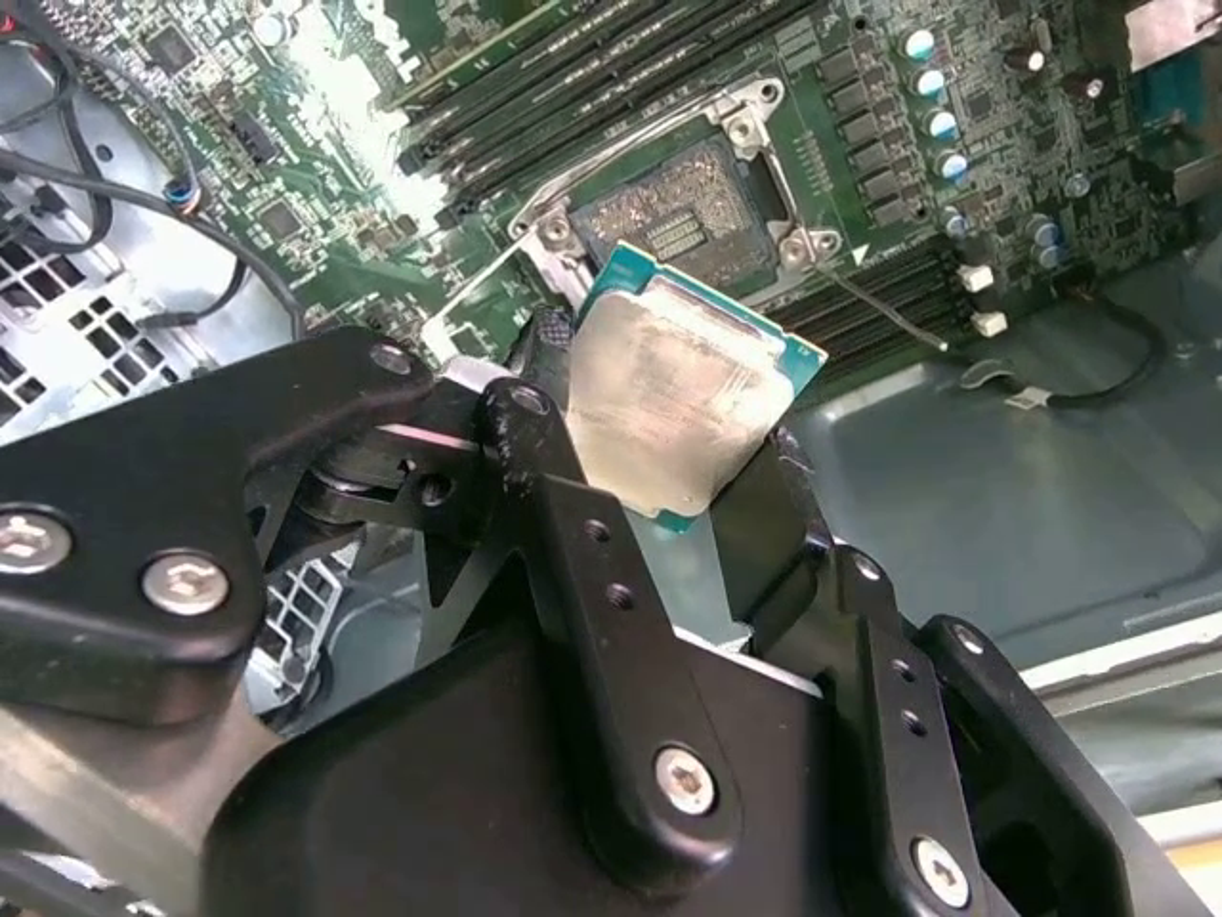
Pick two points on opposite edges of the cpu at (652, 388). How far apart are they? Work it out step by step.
Real size ~ 4.2 cm
Edge pixels: (571, 342), (759, 448)
Size in the image = sqrt((759 - 571)**2 + (448 - 342)**2) = 216 px
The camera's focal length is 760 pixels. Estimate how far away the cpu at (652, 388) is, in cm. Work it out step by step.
Depth = focal length * real size / size in the image = 760 * 4.2 / 216 = 14.8 cm
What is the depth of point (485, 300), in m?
0.285
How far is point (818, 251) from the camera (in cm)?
26.9
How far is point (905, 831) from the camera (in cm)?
6.9
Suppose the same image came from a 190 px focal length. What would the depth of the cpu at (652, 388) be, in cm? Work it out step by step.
Depth = focal length * real size / size in the image = 190 * 4.2 / 216 = 3.7 cm
